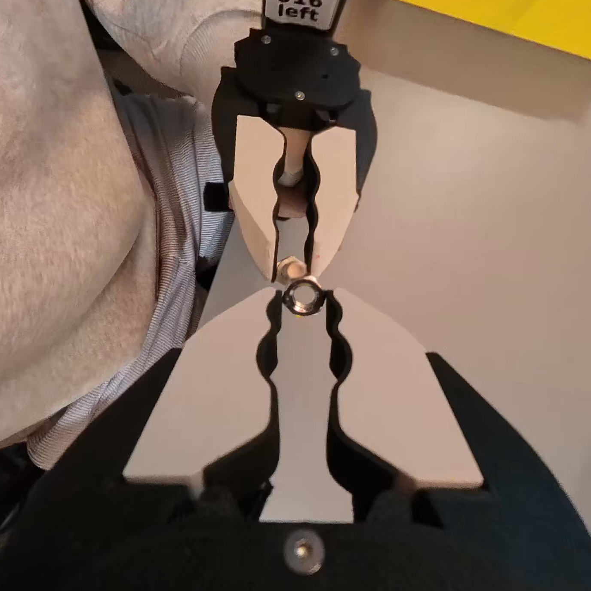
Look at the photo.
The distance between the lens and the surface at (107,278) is 26.1 centimetres.
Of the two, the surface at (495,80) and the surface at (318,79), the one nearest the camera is the surface at (318,79).
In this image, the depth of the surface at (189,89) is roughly 29.0 centimetres.
